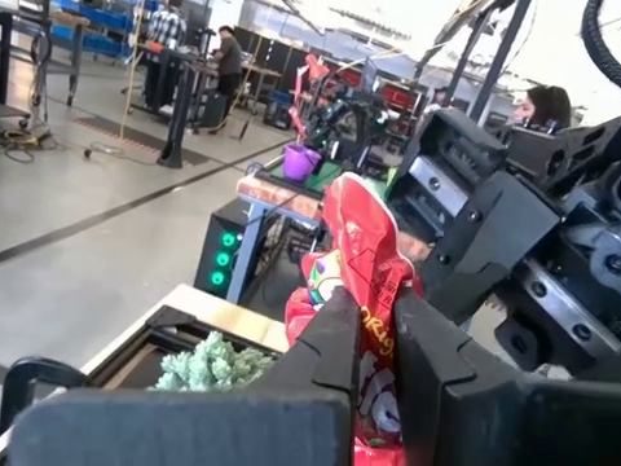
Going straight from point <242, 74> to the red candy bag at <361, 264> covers 606.3 centimeters.
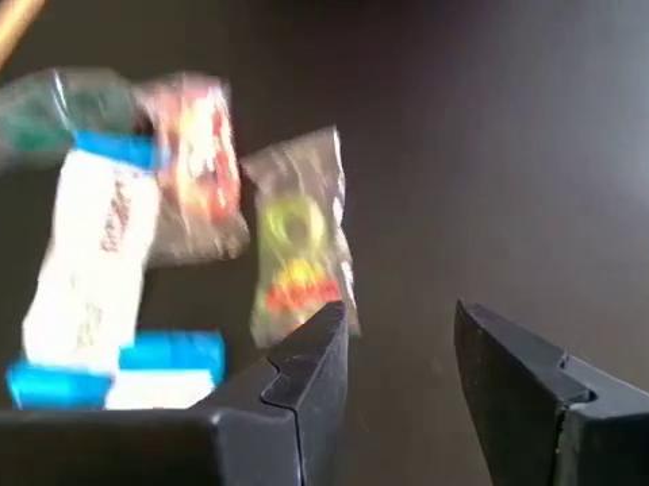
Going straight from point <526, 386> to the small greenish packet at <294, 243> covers 10.6 centimeters.
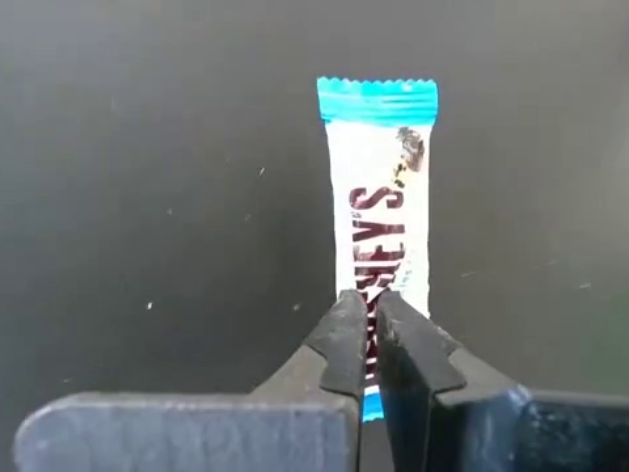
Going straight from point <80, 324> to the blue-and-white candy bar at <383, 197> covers 9.0 centimeters.
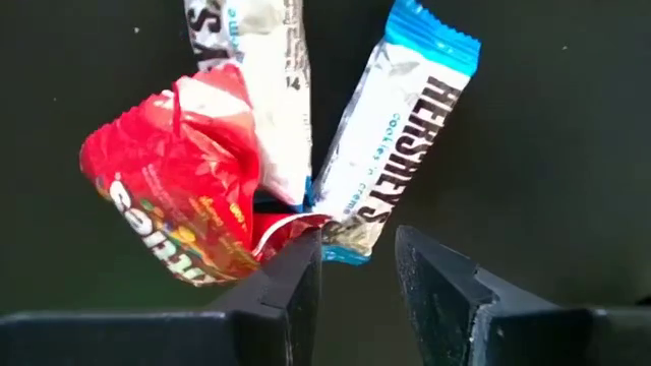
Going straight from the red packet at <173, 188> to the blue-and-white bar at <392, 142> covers 5.9 centimeters.
